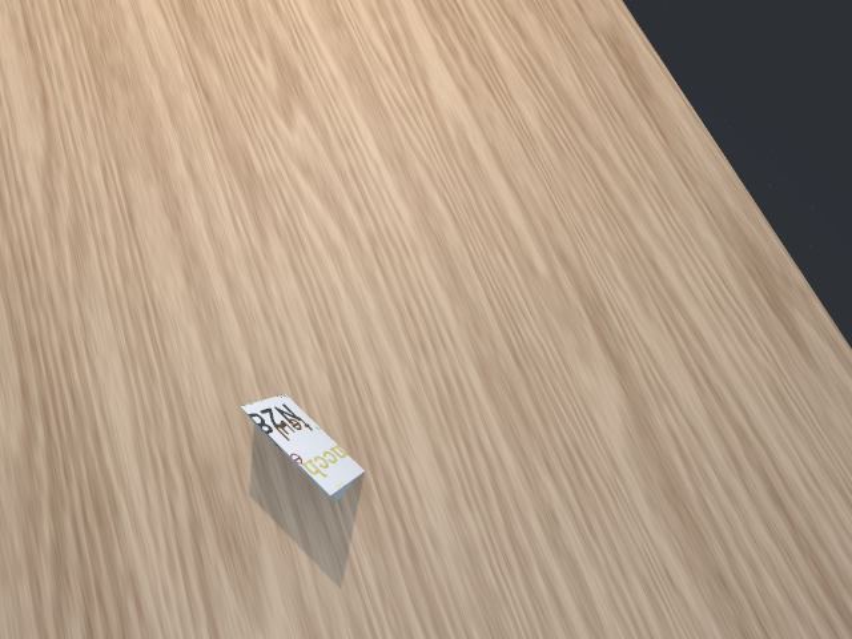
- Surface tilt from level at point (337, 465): 60 deg
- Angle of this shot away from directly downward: 22 deg
